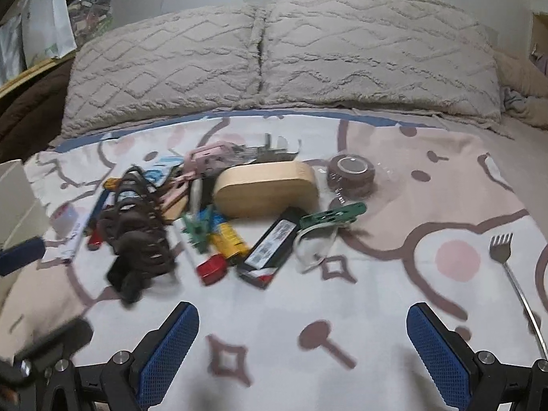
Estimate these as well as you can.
Given the location of the metal fork-like scratcher near x=500, y=244, what camera-frame translation (left/right, up/down, forward/back) would bring the brown tape roll near x=351, y=173 to it?
137 millimetres to the right, then 65 millimetres down, then 46 millimetres back

Is the width of the tan case near x=253, y=190 smaller than 70 millimetres?
yes

Given that the metal fork-like scratcher won't move, must the tan case near x=253, y=190 go left or right to reach it?
right

is the brown tape roll more than 30 millimetres across
yes

